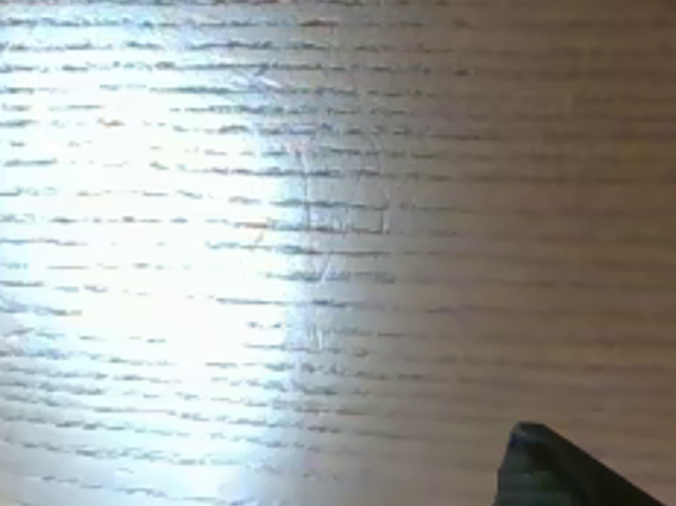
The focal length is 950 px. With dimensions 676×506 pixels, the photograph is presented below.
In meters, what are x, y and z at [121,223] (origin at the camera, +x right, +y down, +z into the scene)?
(-0.039, -0.005, 0.166)

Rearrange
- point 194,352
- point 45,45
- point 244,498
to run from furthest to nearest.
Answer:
point 244,498 > point 194,352 > point 45,45

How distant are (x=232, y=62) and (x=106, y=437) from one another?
8.9 centimetres

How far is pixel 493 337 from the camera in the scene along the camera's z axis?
18.0cm

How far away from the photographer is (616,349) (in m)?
0.18

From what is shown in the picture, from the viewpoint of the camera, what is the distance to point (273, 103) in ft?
0.50

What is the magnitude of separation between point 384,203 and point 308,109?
2.1cm

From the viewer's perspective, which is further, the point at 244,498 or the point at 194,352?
the point at 244,498

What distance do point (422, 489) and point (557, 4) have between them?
0.10 meters

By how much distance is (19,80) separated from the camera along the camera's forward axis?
0.492ft

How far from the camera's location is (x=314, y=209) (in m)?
0.17

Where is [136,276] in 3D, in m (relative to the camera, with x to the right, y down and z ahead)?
(-0.037, 0.004, 0.173)

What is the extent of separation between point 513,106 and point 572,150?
0.01 metres

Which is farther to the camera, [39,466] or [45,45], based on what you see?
[39,466]

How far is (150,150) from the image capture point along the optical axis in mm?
158

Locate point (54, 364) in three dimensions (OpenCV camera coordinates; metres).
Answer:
(-0.056, 0.022, 0.185)

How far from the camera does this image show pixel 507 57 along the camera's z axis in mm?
149

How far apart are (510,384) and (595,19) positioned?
0.232 feet

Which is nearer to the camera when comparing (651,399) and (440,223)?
(440,223)

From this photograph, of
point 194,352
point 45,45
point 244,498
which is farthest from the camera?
point 244,498

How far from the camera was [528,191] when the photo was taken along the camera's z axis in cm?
16.3

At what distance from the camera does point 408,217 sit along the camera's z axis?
0.17m
